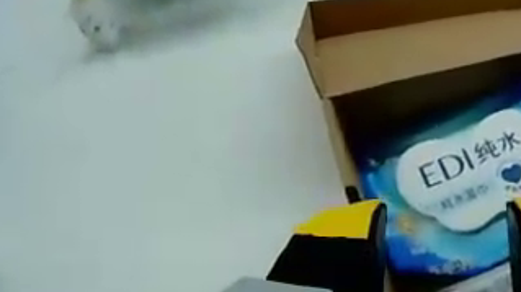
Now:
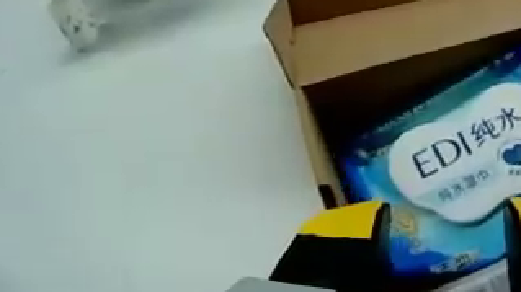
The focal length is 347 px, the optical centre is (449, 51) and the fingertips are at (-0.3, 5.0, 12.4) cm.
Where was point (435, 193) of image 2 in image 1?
[437, 202]
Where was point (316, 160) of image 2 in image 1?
[342, 165]
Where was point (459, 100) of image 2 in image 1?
[467, 119]
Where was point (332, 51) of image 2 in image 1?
[356, 64]
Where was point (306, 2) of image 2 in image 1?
[328, 17]
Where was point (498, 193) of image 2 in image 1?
[496, 206]
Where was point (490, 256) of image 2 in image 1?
[488, 263]
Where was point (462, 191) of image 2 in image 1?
[462, 202]
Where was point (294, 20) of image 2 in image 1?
[317, 33]
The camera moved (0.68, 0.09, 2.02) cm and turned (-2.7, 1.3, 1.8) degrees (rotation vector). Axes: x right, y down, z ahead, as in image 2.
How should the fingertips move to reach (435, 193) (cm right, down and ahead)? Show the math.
Match in image 1: (437, 202)
Lens distortion: too large to triangulate
Depth ≈ 19.4 cm
Right of the camera ≈ -0.9 cm
Down from the camera ≈ 8.4 cm
From the fingertips = (right, down, depth) − fingertips = (-0.9, 8.4, 19.4) − (-0.3, 5.0, 12.4) = (-0.6, 3.4, 7.0) cm
Would closing now pinch that exact spot? no
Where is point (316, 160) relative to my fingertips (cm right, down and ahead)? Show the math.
Match in image 1: (342, 165)
Lens distortion: too large to triangulate
Depth ≈ 15.1 cm
Right of the camera ≈ -6.4 cm
Down from the camera ≈ 5.2 cm
From the fingertips = (right, down, depth) − fingertips = (-6.4, 5.2, 15.1) − (-0.3, 5.0, 12.4) = (-6.1, 0.2, 2.7) cm
Would closing now pinch that exact spot? no
